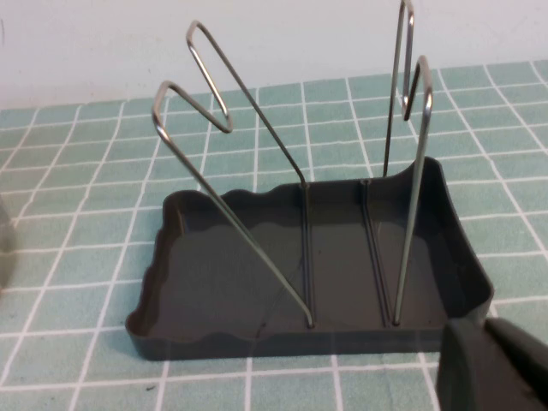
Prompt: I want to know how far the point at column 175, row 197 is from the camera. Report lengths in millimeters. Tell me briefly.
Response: Its depth is about 488 millimetres.

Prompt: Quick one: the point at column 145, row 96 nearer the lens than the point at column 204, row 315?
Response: no

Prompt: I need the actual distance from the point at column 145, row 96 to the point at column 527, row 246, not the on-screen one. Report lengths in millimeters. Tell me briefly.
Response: Around 490 millimetres, point to point.

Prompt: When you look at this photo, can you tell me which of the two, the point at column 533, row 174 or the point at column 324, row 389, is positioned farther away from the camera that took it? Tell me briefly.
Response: The point at column 533, row 174.

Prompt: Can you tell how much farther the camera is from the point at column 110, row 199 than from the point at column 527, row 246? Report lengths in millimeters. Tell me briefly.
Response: Just about 109 millimetres.

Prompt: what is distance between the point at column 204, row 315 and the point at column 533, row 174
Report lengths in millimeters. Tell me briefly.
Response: They're about 341 millimetres apart.

